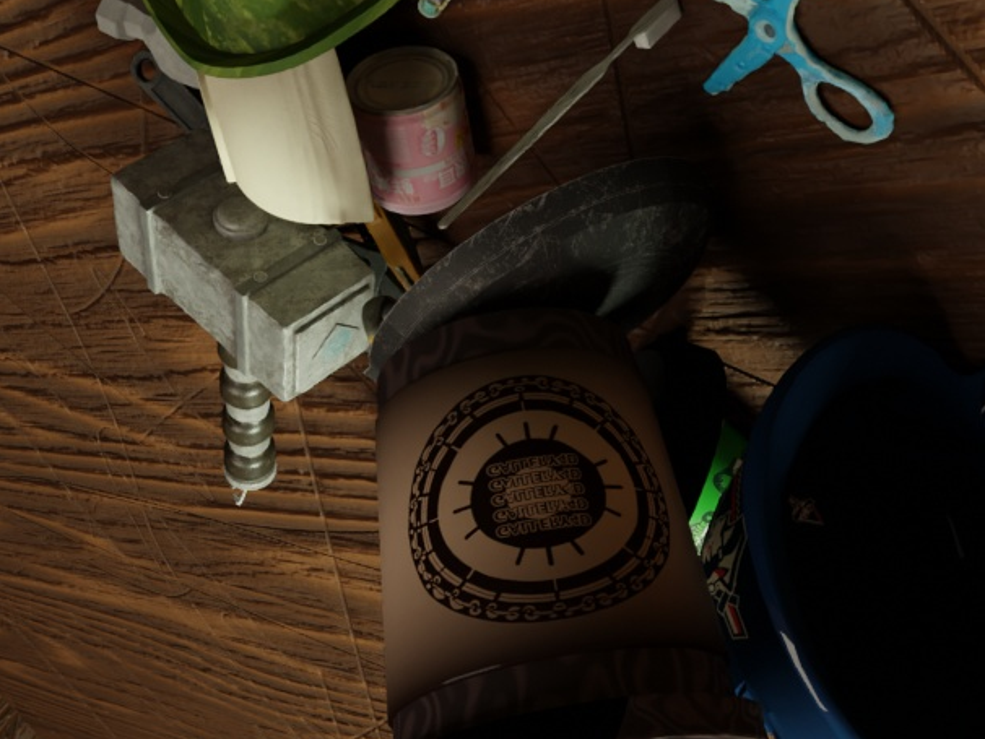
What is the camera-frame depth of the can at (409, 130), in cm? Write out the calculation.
Edges: (395, 47), (435, 214)
Real size across the view ~ 10.0 cm
Size in the image = sqrt((435 - 395)**2 + (214 - 47)**2) = 172 px
Focal length ~ 1490 px
Distance from the camera = focal length * real size / size in the image = 1490 * 10.0 / 172 = 86.6 cm
